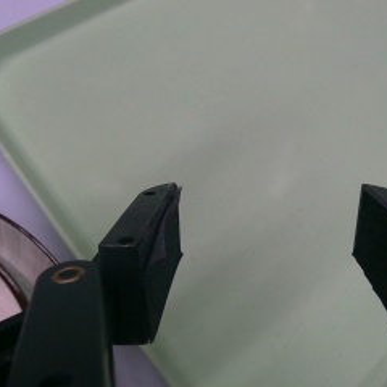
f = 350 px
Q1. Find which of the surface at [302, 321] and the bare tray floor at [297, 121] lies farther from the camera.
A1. the bare tray floor at [297, 121]

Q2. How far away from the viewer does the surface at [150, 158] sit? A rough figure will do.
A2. roughly 240 mm

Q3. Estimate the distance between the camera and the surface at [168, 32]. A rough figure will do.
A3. roughly 273 mm

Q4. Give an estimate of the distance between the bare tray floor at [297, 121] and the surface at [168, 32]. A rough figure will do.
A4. roughly 120 mm

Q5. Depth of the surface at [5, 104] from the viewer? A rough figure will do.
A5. roughly 245 mm

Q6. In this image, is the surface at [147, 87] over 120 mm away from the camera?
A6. yes

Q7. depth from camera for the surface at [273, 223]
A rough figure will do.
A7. roughly 232 mm

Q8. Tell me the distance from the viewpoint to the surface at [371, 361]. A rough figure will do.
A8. roughly 207 mm

